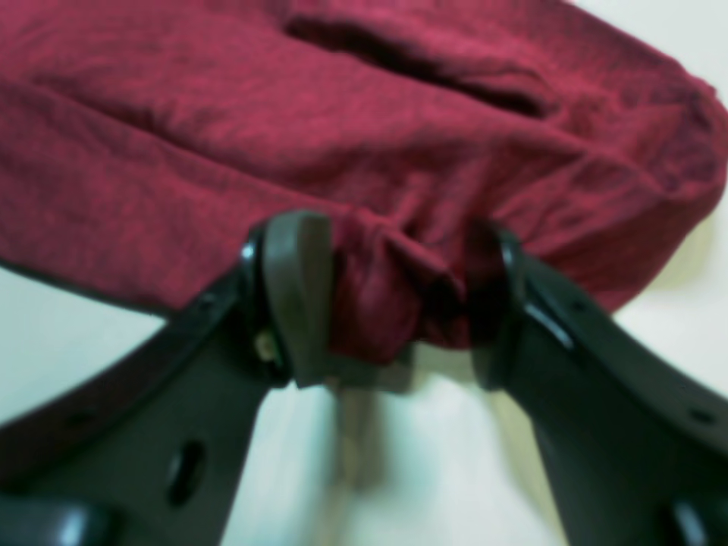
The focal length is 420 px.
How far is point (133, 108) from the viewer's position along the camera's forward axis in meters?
0.15

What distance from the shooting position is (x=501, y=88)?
0.14m

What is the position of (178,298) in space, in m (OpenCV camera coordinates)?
(-0.055, 0.008, 0.128)

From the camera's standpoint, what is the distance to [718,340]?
0.424 feet

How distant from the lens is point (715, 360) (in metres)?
0.13

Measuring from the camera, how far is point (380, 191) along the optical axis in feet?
0.42

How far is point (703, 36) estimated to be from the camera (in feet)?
0.52

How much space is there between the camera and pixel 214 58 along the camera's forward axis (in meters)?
0.16

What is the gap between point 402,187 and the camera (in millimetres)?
128

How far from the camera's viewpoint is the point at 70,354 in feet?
0.48
